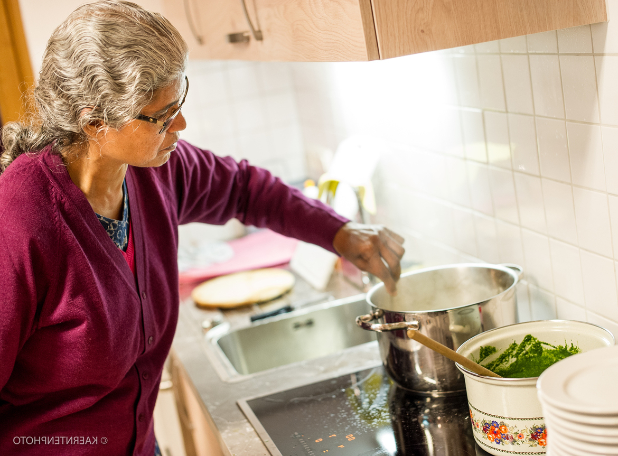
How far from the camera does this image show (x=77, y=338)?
1.00 meters

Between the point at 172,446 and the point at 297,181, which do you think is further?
the point at 297,181

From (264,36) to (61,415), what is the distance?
77 centimetres

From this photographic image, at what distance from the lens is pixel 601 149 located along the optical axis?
0.96m

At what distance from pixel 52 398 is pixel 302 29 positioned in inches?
29.2

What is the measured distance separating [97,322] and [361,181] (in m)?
0.93

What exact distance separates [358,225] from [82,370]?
58 centimetres

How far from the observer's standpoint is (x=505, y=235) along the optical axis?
1272mm

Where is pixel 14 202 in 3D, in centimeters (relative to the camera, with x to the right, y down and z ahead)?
(-43, -4, 93)

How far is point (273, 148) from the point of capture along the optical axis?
2545 mm

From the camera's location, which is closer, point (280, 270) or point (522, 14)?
point (522, 14)

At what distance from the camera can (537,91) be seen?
1.06 metres

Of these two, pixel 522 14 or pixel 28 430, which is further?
pixel 28 430

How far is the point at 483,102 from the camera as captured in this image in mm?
1223

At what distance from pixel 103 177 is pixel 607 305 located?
34.0 inches

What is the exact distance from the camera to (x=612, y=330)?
1.05 meters

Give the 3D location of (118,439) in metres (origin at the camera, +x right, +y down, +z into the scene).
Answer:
(-0.35, 0.38, 1.15)

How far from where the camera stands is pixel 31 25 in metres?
2.35

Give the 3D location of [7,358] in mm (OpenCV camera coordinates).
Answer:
(-449, 195, 940)

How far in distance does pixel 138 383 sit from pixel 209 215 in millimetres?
407

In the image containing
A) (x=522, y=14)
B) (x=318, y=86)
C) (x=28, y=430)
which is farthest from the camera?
(x=318, y=86)

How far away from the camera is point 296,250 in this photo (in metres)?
2.17

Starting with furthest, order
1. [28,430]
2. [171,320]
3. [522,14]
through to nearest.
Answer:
[171,320]
[28,430]
[522,14]
